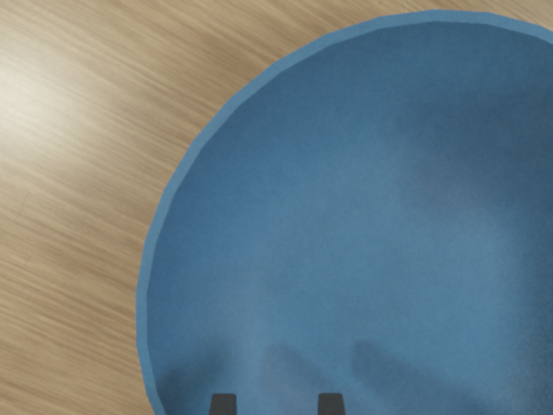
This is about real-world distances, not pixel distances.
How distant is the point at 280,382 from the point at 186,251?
6.1 cm

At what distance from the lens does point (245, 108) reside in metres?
0.129

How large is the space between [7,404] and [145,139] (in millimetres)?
104

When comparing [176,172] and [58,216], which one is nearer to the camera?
[176,172]

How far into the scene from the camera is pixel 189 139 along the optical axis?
0.160 m

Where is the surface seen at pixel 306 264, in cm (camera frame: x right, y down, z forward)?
(1.0, 1.9, 16.6)

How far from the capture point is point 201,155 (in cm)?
12.9

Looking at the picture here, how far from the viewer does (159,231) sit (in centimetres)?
13.0

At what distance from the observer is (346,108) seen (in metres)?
0.149

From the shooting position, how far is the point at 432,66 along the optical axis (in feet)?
0.468

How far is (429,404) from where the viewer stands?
179 mm

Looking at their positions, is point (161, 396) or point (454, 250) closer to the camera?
point (161, 396)

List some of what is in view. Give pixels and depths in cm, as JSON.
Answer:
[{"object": "bowl", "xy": [364, 230], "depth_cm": 16.6}]

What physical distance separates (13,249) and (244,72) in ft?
0.314

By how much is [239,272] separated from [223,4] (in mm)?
86

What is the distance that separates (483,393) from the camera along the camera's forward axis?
0.583 feet

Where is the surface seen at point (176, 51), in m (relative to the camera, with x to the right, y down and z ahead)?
(-0.032, -0.050, 0.155)
